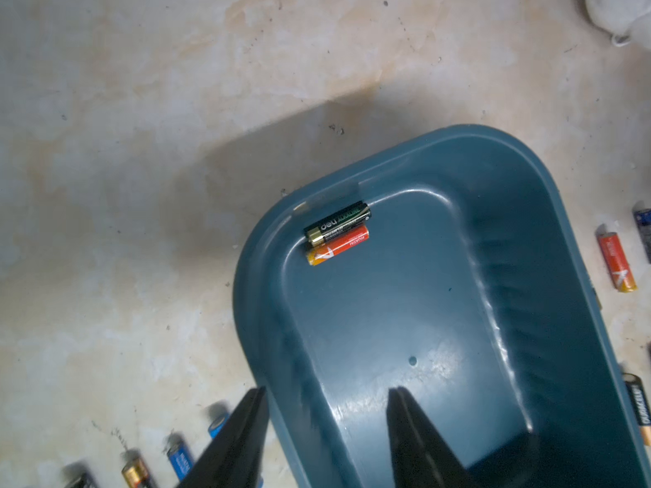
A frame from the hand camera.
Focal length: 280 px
camera range to the point at (335, 283) (cm)	18.6
range the point at (113, 68) to the point at (541, 279) (cm)	28.1
the point at (289, 172) to the point at (335, 283) straight line (cm)	7.6
